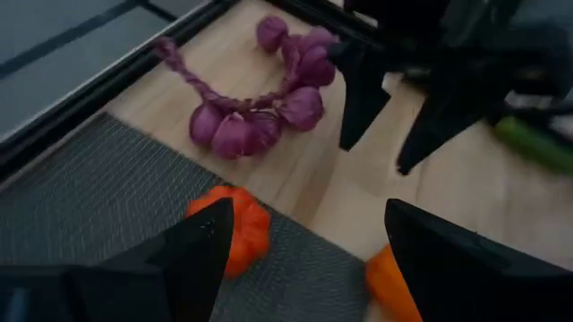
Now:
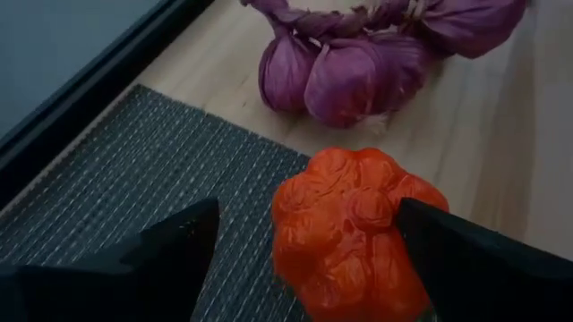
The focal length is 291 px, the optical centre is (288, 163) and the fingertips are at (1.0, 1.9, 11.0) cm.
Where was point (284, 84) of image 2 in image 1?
[203, 132]
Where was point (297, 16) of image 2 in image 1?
[215, 97]
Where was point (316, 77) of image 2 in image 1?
[219, 134]
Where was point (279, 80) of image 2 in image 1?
[201, 130]
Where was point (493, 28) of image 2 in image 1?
[305, 123]
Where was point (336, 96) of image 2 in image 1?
[230, 144]
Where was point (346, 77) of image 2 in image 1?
[232, 137]
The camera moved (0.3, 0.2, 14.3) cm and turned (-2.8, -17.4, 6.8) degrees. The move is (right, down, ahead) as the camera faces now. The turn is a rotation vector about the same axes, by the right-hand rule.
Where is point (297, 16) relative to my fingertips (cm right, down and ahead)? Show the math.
In image 1: (215, 97)
Lens distortion: small
With the camera's turn undone = (215, 97) rotated by (2.8, 17.4, -6.8) degrees = (296, 88)
Disparity in y = 88 − 16 = 72 px
Pixels from centre = 88 − 163 = -75 px
Depth = (focal length × move down − pixels from centre × move ahead) / disparity = (291 × 0.2 − (-75) × 14.3) / 72 = (58.2 − (-1072.5)) / 72 = 1130.7 / 72 = 15.7 cm
Right of the camera = (x − centre x) × depth / focal length = (297 − 288) × 15.7 / 291 = 0.5 cm
Down from the camera = (y − centre y) × depth / focal length = (16 − 163) × 15.7 / 291 = -7.9 cm
Offset = (right, down, depth) − fingertips = (0.5, -7.9, 15.7) − (1.0, 1.9, 11.0) = (-0.5, -9.8, 4.7) cm
Between the fingers? no
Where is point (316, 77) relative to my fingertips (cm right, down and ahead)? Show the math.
In image 1: (219, 134)
Lens distortion: small
With the camera's turn undone = (219, 134) rotated by (2.8, 17.4, -6.8) degrees = (305, 123)
Disparity in y = 123 − 77 = 46 px
Pixels from centre = 123 − 163 = -40 px
Depth = (focal length × move down − pixels from centre × move ahead) / disparity = (291 × 0.2 − (-40) × 14.3) / 46 = (58.2 − (-572)) / 46 = 630.2 / 46 = 13.7 cm
Right of the camera = (x − centre x) × depth / focal length = (316 − 288) × 13.7 / 291 = 1.3 cm
Down from the camera = (y − centre y) × depth / focal length = (77 − 163) × 13.7 / 291 = -4.0 cm
Offset = (right, down, depth) − fingertips = (1.3, -4.0, 13.7) − (1.0, 1.9, 11.0) = (0.3, -5.9, 2.7) cm
Between the fingers? no
